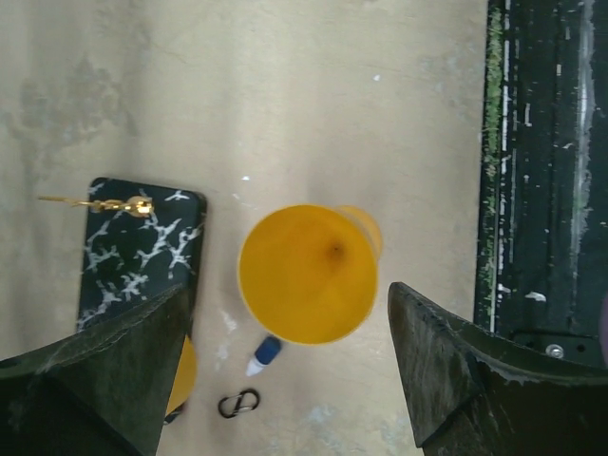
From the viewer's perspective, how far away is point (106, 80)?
0.423 metres

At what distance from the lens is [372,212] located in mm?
366

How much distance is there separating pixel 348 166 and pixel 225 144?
134 millimetres

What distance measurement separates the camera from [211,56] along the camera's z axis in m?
0.393

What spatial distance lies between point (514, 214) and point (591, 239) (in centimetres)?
6.5

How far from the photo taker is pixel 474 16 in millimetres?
334

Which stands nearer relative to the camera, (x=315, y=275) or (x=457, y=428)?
(x=457, y=428)

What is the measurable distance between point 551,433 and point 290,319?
0.188 m

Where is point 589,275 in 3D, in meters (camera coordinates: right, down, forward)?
(0.246, 0.039, 0.321)

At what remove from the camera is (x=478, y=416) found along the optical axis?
73 mm

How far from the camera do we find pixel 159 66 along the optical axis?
1.336 ft

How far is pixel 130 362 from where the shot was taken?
0.096m

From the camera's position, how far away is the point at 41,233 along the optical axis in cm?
45.6

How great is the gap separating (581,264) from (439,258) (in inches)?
4.71

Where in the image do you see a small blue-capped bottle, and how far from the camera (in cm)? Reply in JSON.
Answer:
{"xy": [266, 353], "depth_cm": 37.9}

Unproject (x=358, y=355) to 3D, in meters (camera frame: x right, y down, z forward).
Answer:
(0.051, 0.127, 0.377)

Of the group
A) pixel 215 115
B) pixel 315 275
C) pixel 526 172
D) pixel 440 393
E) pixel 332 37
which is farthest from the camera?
pixel 215 115

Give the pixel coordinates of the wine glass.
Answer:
(307, 274)

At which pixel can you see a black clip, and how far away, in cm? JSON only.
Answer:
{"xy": [237, 405], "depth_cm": 40.5}
